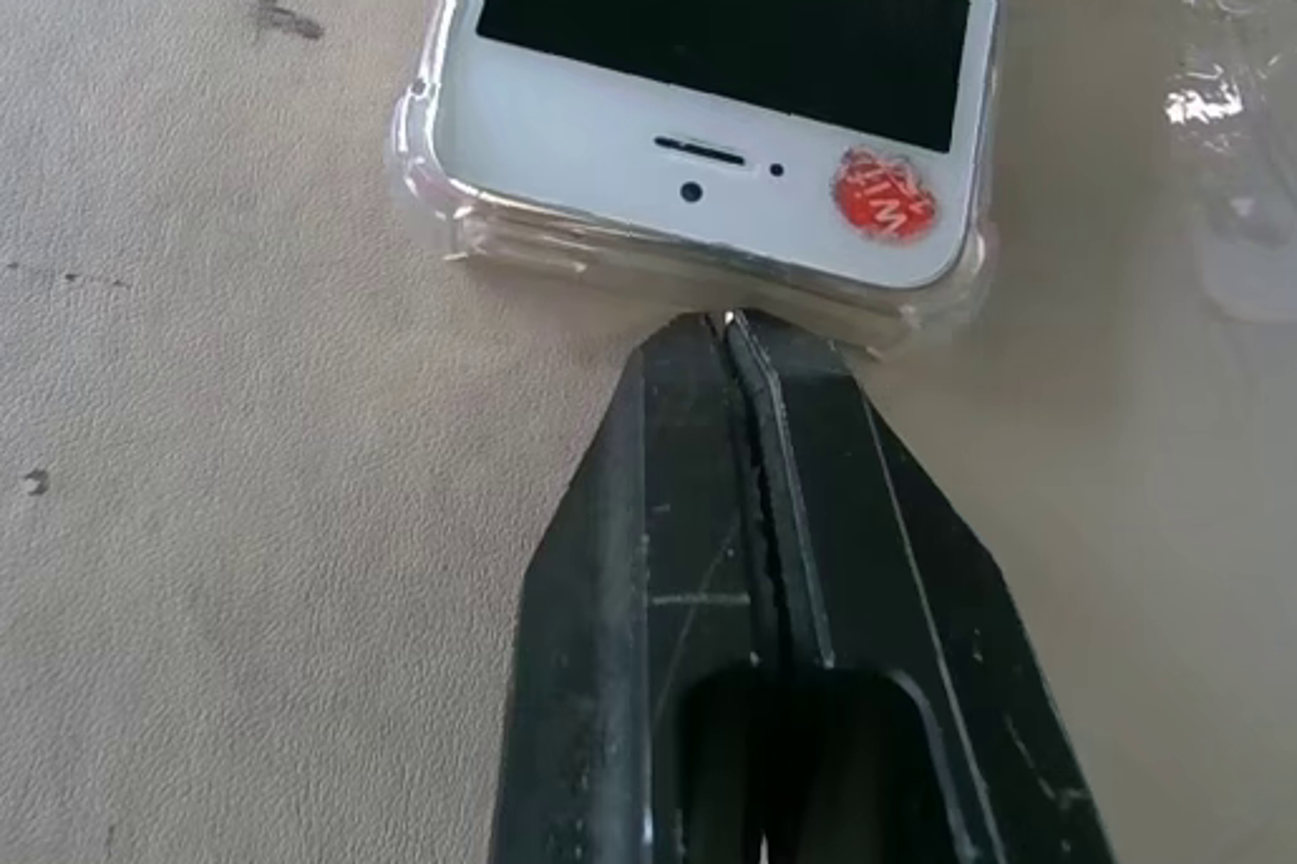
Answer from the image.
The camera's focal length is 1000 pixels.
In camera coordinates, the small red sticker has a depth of 10.2 cm.
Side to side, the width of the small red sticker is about 1.1 cm.
